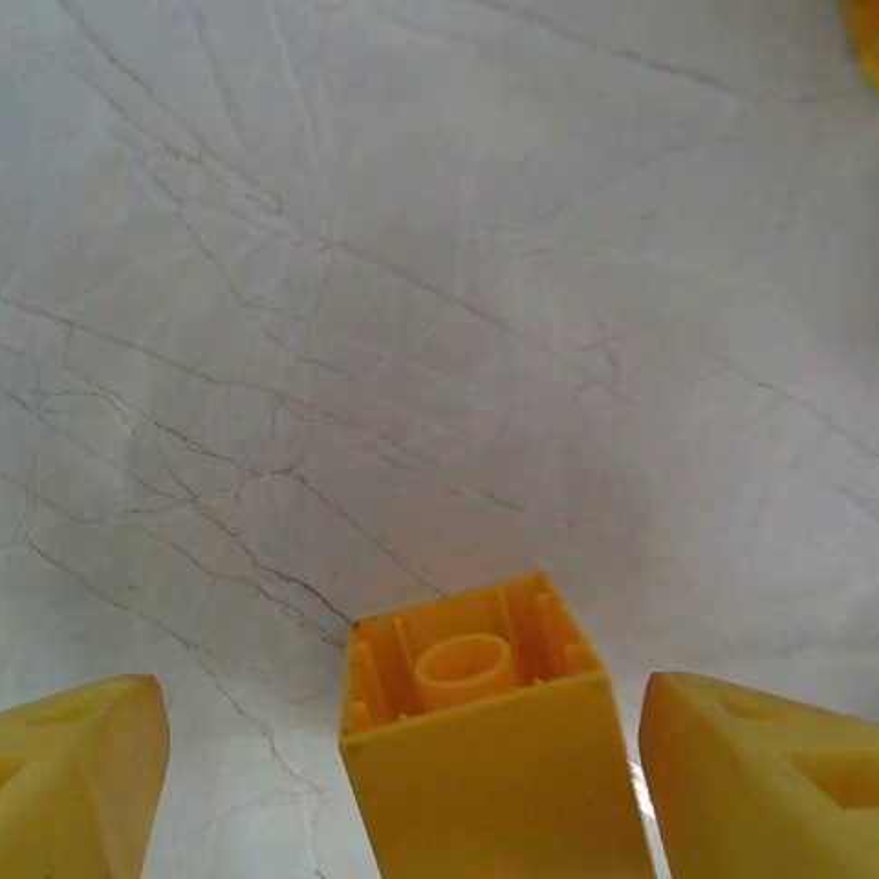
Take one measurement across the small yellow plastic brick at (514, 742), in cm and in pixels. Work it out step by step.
Real size ≈ 3.1 cm
Edge pixels: (349, 779), (618, 720)
Apparent size = √((618 − 349)² + (779 − 720)²) = 275 px
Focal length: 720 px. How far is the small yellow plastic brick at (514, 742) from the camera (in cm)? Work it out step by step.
Depth = focal length × real size ÷ apparent size = 720 × 3.1 ÷ 275 = 8.1 cm
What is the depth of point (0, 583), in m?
0.110
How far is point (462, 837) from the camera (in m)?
0.081
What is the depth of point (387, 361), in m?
0.105
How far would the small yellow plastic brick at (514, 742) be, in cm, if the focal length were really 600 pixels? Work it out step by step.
Depth = focal length × real size ÷ apparent size = 600 × 3.1 ÷ 275 = 6.8 cm
